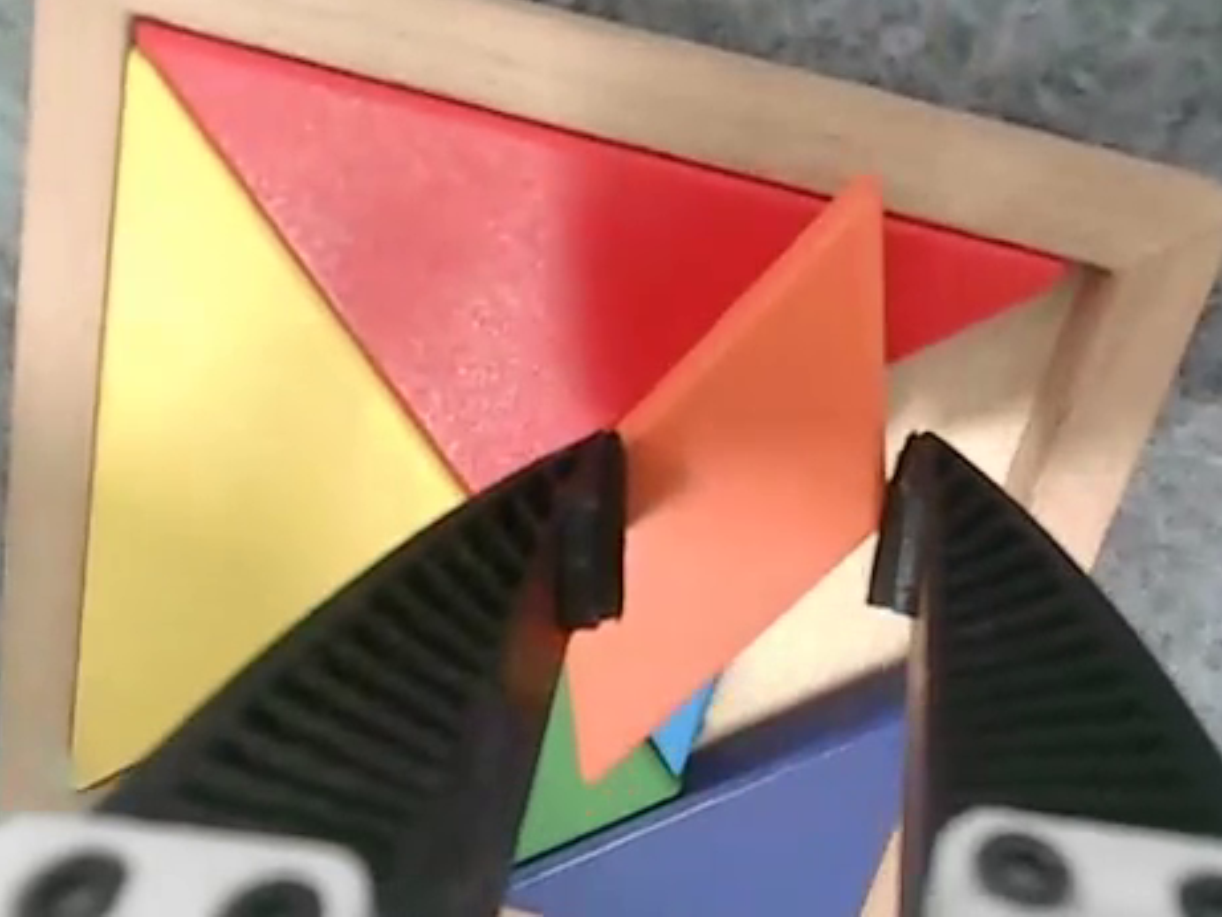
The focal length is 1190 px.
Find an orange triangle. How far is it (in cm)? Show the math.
Pixel: (754, 425)
Edges: (643, 399), (824, 574)
Span in the image = sqrt((824 - 643)**2 + (574 - 399)**2) = 252 px
Real span ~ 2.5 cm
Depth = focal length * real span / span in the image = 1190 * 2.5 / 252 = 11.8 cm
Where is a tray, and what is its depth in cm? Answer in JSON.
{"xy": [616, 72], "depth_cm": 11.3}
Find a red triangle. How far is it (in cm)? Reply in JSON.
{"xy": [457, 255], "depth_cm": 12.0}
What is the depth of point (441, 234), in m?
0.119
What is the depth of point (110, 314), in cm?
12.5
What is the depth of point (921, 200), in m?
0.118
